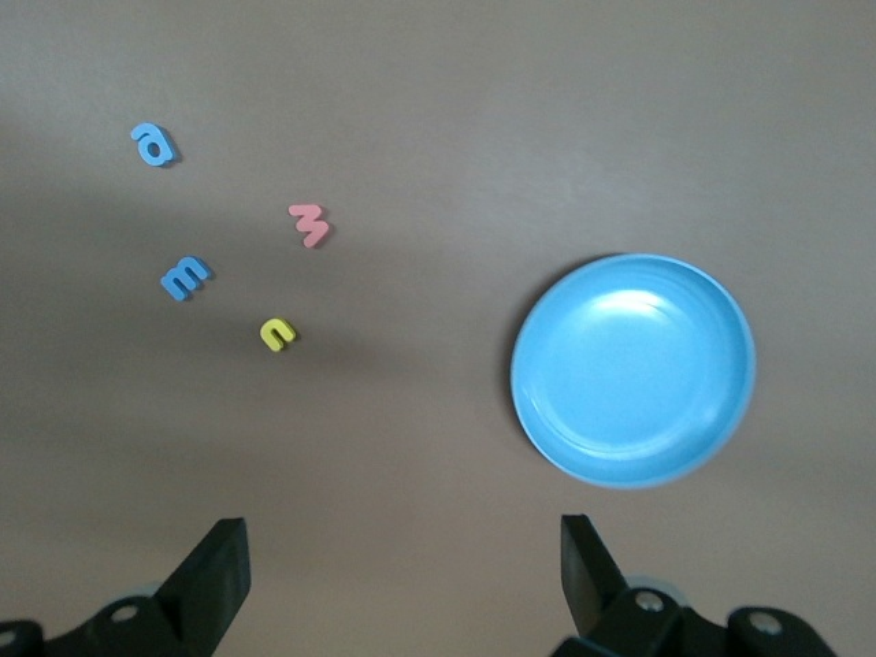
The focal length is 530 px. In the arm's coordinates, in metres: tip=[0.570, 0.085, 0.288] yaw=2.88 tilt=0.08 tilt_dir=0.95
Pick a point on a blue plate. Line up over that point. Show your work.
Blue plate: at (634, 359)
Going straight down, the gripper lands at: (434, 336)
Error right in the image ≈ 0.169 m
Error up in the image ≈ -0.021 m
Image right, in the arm's axes = (cos(yaw), sin(yaw)) = (cos(2.88), sin(2.88)) = (-0.966, 0.259)
Image up, in the arm's axes = (-sin(yaw), cos(yaw)) = (-0.259, -0.966)
Move = error right * image right + error up * image up = 0.169 * (-0.966, 0.259) + (-0.021) * (-0.259, -0.966) = (-0.158, 0.064) m
Target = tip + move = (0.570, 0.085) + (-0.158, 0.064) = (0.412, 0.149) m
Length of the move = sqrt((-0.158)^2 + 0.064^2) = 0.170 m
Lined up before moving (within 0.02 m)? 0.170 >= 0.02, so no
